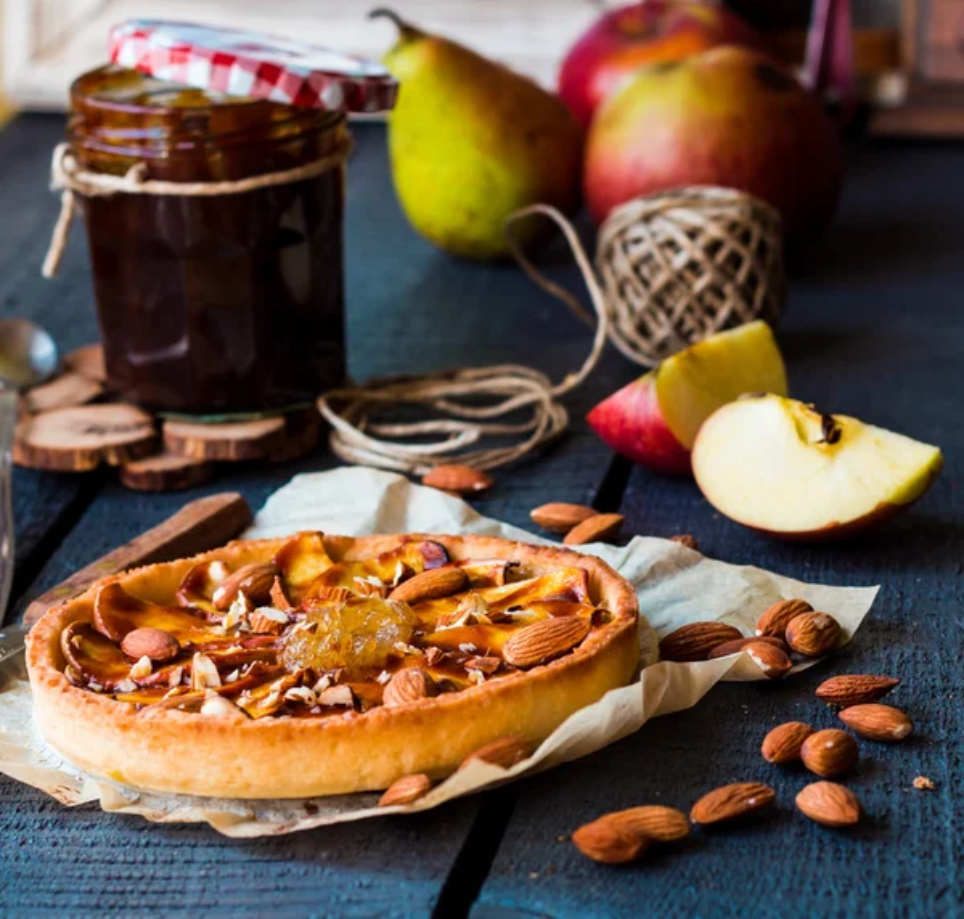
viewer distance to the jar lid at (251, 65)	64cm.
the jar of caramel at (212, 249) grasp width	8cm.
the golden pastry crust at (326, 738) longest visible dimension	14cm.
object length the tart at (326, 662)	15cm.
